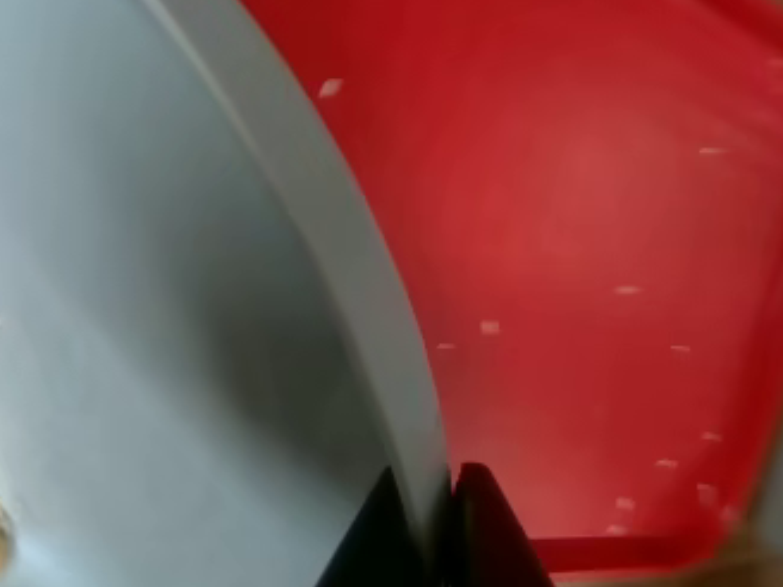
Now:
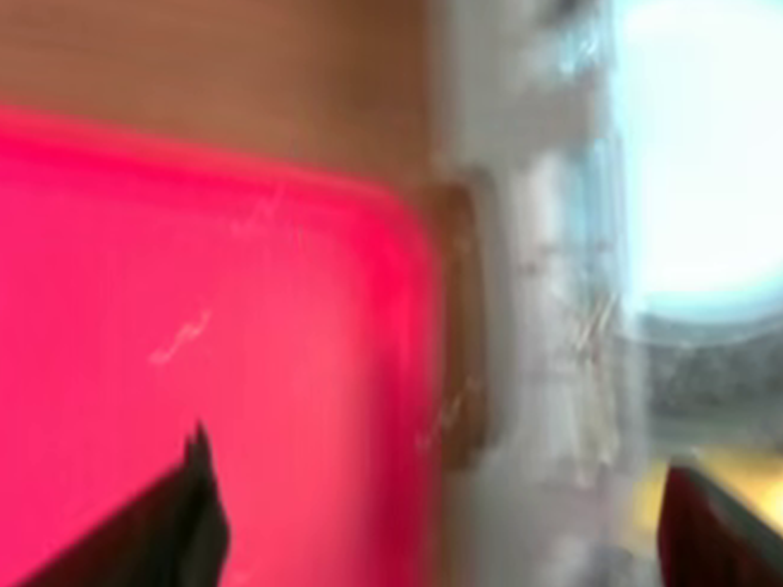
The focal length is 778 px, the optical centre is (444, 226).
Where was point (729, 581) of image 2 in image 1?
on the gripper
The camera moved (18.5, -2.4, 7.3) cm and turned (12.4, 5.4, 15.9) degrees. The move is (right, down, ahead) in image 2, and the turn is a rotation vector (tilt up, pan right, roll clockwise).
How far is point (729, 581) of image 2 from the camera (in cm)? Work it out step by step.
In image 1: it moves with the camera, so can't triangulate
Depth by eye ≈ 7.1 cm
